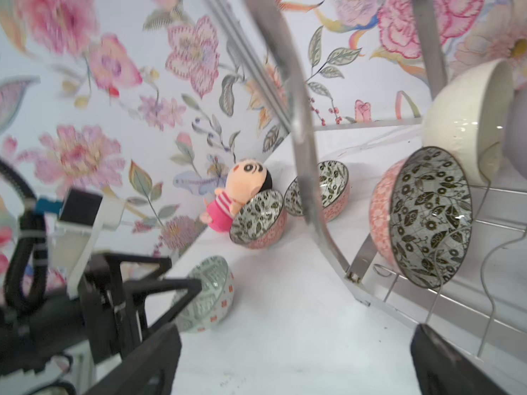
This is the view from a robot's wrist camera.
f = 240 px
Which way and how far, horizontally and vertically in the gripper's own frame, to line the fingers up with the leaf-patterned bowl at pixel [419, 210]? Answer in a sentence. To line the gripper up with the leaf-patterned bowl at pixel [419, 210] in its own frame, it should move 14.1 cm right and 3.8 cm down.
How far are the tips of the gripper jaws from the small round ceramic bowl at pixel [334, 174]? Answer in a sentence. The gap between the jaw tips and the small round ceramic bowl at pixel [334, 174] is about 34.3 cm.
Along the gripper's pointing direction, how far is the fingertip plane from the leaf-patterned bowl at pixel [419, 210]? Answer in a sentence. Counting only the direction the gripper points, the leaf-patterned bowl at pixel [419, 210] is ahead of the jaw tips by 16.5 cm.
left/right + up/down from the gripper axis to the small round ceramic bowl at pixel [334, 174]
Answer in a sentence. The alignment correction needed for the small round ceramic bowl at pixel [334, 174] in the gripper's frame is 7.6 cm right and 6.1 cm down.
